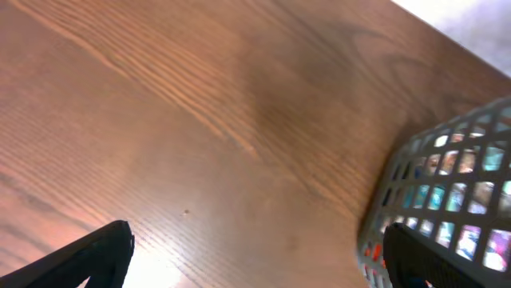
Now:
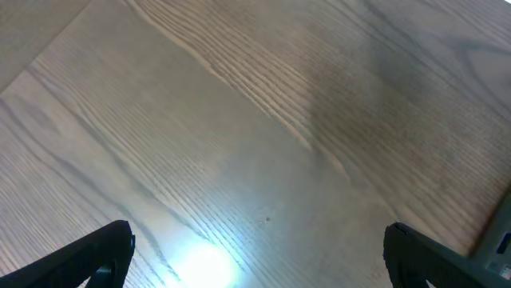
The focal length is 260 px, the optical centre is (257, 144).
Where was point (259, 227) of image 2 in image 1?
[179, 221]
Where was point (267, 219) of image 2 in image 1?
[186, 212]
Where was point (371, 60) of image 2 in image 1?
[272, 45]
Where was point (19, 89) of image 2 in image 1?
out of view
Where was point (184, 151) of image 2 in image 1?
[84, 154]
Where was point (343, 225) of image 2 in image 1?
[260, 205]
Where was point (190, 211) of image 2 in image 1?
[100, 218]
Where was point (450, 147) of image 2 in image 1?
[345, 121]
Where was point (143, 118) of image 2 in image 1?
[27, 122]
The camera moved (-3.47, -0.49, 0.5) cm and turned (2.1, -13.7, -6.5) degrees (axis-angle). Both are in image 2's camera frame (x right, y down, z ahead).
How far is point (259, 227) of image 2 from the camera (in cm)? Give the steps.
Same point in image 1: (179, 221)
Lens distortion: small
With the camera's turn undone = (179, 221) rotated by (-2.1, 13.7, 6.5) degrees = (234, 222)
Parallax in x = 234 − 259 = -25 px
Pixels from centre = 234 − 257 = -23 px
Depth = (focal length × move right − pixels from centre × move ahead) / parallax = (260 × (-3.47) − (-23) × 0.5) / (-25) = (-902.2 − (-11.5)) / (-25) = -890.7 / (-25) = 35.6 cm
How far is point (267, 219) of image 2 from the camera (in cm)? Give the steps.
Same point in image 1: (186, 212)
Lens distortion: small
With the camera's turn undone = (186, 212) rotated by (-2.1, 13.7, 6.5) degrees = (242, 215)
Parallax in x = 242 − 267 = -25 px
Pixels from centre = 242 − 257 = -15 px
Depth = (focal length × move right − pixels from centre × move ahead) / parallax = (260 × (-3.47) − (-15) × 0.5) / (-25) = (-902.2 − (-7.5)) / (-25) = -894.7 / (-25) = 35.8 cm
